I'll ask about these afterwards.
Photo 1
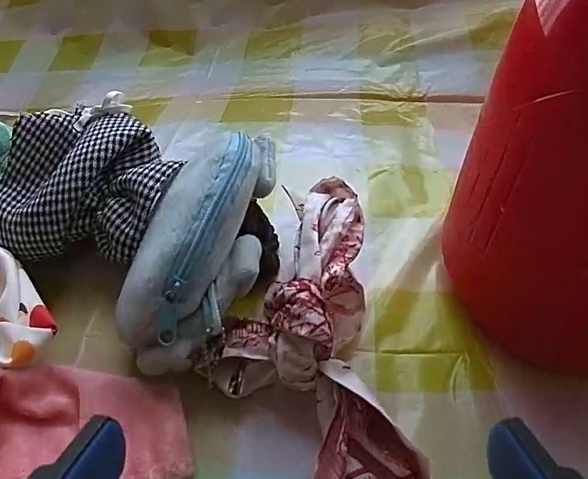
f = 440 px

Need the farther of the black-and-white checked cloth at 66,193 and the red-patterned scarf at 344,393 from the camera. the black-and-white checked cloth
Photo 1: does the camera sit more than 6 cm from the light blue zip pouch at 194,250 yes
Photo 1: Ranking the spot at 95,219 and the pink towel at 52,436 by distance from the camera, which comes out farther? the spot at 95,219
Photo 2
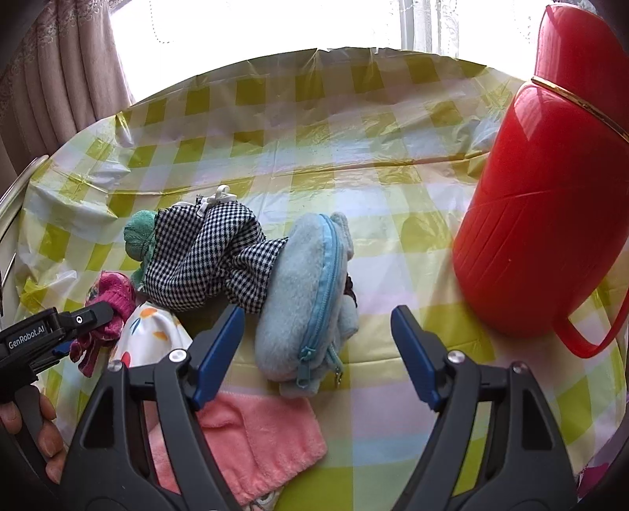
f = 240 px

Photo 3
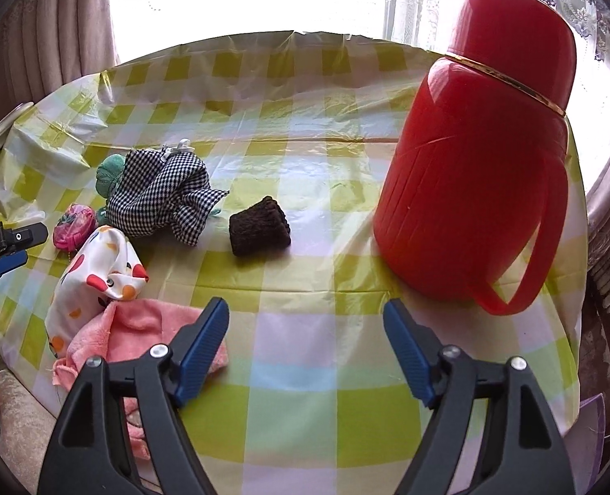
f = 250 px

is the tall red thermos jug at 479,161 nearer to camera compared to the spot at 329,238 yes
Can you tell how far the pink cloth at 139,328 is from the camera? ~14.6 cm
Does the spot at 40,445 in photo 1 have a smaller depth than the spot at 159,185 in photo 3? yes
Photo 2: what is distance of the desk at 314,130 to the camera ~37.5 cm
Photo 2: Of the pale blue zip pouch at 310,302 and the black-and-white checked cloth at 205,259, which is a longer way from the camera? the black-and-white checked cloth
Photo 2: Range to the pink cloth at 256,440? ~10.4 cm
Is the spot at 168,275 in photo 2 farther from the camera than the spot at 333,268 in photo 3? no
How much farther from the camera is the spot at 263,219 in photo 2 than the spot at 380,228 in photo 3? 6.0 cm
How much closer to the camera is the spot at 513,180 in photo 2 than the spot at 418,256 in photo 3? 6.5 cm
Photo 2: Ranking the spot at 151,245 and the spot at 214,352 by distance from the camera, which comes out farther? the spot at 151,245
